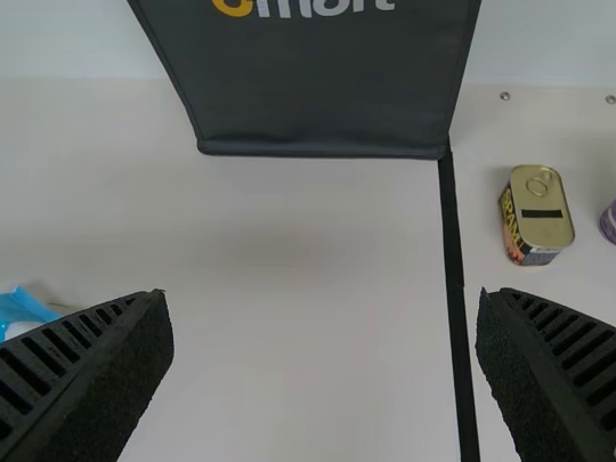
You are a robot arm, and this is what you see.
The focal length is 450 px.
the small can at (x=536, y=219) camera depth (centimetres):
45.7
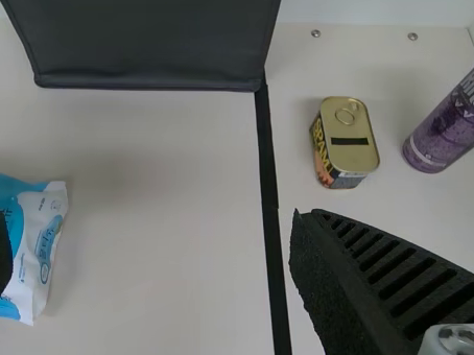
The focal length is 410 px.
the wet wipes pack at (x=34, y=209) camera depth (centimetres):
41.4
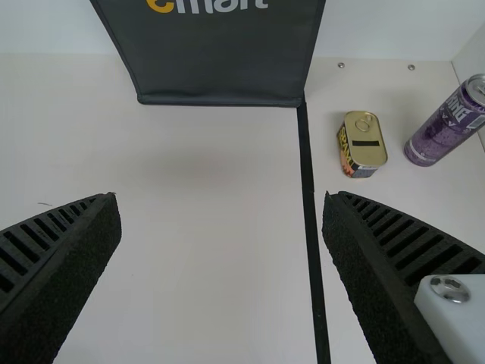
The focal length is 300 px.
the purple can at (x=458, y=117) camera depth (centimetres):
39.2
